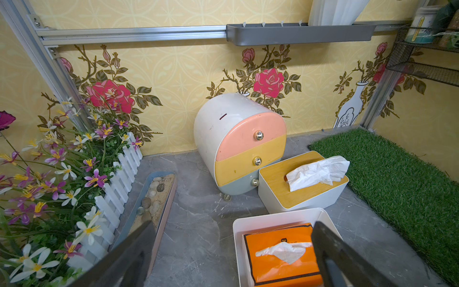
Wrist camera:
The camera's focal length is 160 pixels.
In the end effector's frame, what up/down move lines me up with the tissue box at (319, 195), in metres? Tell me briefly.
It's 0.202 metres down.
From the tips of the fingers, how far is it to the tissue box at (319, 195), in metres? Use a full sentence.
The separation between the fingertips and the tissue box at (319, 195) measures 0.371 metres.
